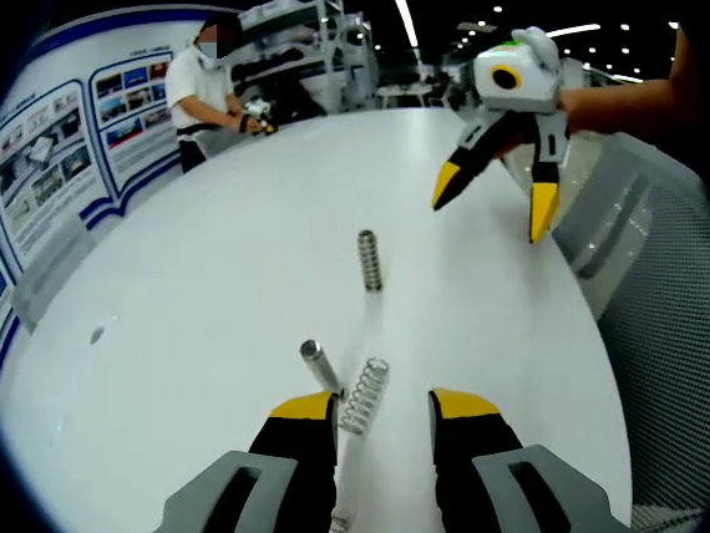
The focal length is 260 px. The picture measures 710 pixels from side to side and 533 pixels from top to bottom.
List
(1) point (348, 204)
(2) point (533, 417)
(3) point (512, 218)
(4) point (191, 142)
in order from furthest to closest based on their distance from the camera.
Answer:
(4) point (191, 142)
(1) point (348, 204)
(3) point (512, 218)
(2) point (533, 417)

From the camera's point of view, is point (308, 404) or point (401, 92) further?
point (401, 92)

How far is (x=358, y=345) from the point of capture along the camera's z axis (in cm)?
19.1

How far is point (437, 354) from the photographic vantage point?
173 millimetres

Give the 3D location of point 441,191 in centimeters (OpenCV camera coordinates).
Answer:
(7.8, -7.0, 22.6)

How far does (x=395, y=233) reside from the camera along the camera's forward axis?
299 millimetres

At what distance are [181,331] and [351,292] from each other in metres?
0.19

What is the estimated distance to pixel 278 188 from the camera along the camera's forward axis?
1.592ft

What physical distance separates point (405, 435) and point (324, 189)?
15.37 inches

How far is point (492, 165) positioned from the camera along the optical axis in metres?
0.45

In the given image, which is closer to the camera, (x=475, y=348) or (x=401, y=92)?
(x=475, y=348)

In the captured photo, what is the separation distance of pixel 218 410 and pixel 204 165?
113.6 cm

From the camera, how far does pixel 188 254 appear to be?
350 mm

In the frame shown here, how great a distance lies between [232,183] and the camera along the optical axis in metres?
0.59

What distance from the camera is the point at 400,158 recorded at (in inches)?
20.52

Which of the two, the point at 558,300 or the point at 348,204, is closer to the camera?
the point at 558,300

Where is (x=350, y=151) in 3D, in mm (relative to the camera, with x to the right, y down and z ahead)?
(-15, -290, 622)

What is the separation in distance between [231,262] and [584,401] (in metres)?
0.38

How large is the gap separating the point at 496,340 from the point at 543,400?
6.0 centimetres

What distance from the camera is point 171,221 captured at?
49.5 cm

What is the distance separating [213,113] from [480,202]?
1257 mm

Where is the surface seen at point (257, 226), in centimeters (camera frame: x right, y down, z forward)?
(-14.7, -6.0, 37.3)

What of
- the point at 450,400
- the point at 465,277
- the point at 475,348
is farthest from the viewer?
the point at 465,277
